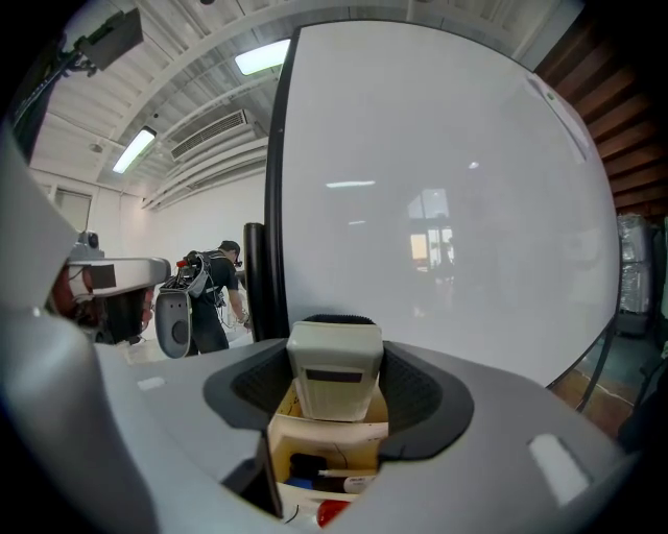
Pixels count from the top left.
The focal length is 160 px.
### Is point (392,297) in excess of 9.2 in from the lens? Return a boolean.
false

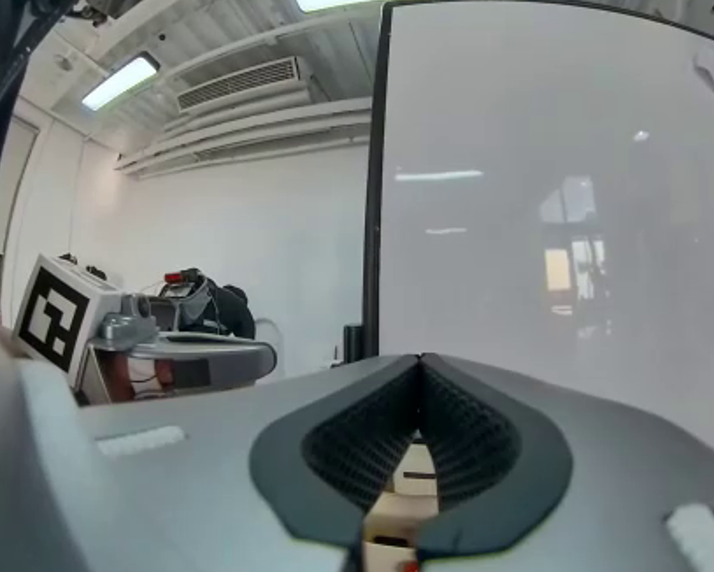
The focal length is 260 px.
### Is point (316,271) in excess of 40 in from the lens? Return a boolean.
true

